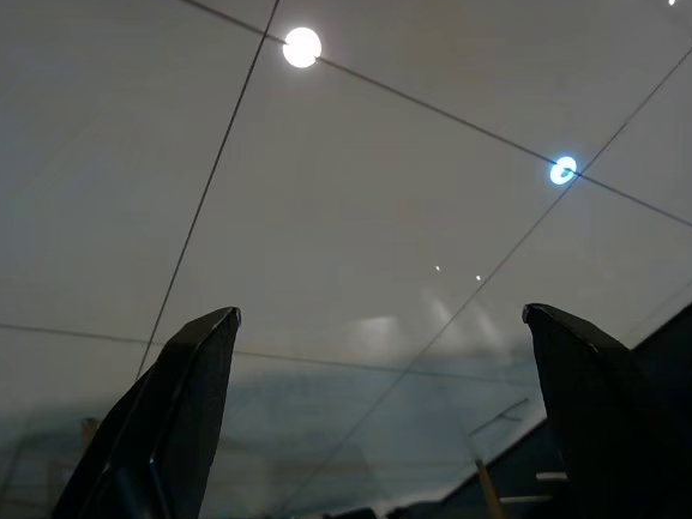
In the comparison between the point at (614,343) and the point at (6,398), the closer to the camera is the point at (614,343).
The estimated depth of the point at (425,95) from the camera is 28.2 in.
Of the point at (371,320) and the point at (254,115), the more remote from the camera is the point at (371,320).
